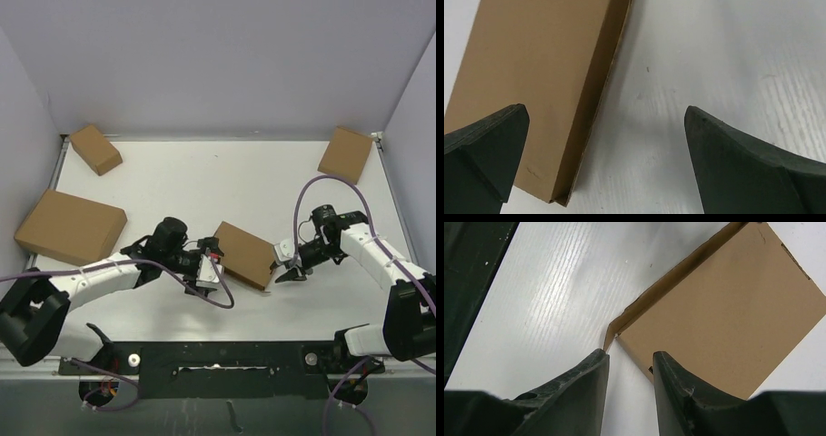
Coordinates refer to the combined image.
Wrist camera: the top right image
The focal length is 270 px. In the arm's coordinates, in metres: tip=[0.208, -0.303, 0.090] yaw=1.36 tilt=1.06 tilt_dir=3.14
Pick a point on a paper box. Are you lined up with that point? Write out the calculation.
Paper box: pixel (543, 48)
Spot straight below the gripper: (641, 111)
Offset right in the picture ≈ -0.071 m
Offset up in the picture ≈ 0.049 m
Picture right, in the arm's axes = (cos(yaw), sin(yaw)) = (cos(1.36), sin(1.36)) = (0.209, 0.978)
Picture up, in the arm's axes = (-sin(yaw), cos(yaw)) = (-0.978, 0.209)
Move = offset right × picture right + offset up × picture up = -0.071 × (0.209, 0.978) + 0.049 × (-0.978, 0.209) = (-0.063, -0.059) m
Goal = tip + move = (0.208, -0.303) + (-0.063, -0.059) = (0.145, -0.362) m
Distance to move = √((-0.063)² + (-0.059)²) = 0.086 m
Lined up (within 0.02 m)? 0.086 ≥ 0.02, so no
